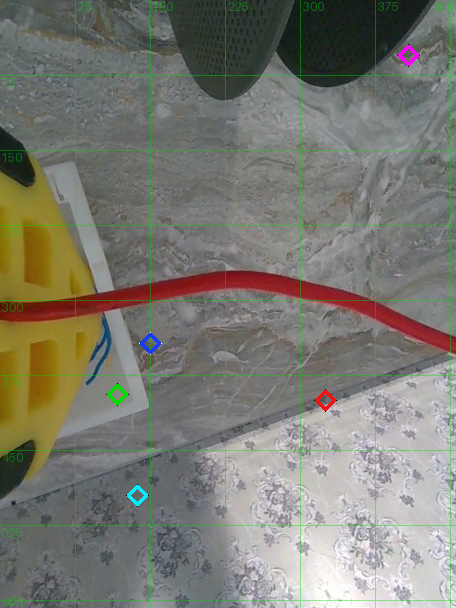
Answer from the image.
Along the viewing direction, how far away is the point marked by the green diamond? about 0.306 metres
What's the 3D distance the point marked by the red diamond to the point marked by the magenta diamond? about 0.373 metres
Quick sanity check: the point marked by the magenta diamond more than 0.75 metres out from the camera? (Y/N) N
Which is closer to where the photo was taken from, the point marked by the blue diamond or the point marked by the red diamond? the point marked by the blue diamond
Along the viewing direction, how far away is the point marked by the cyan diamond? about 0.430 metres
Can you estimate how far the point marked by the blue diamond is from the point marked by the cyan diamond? about 0.178 metres
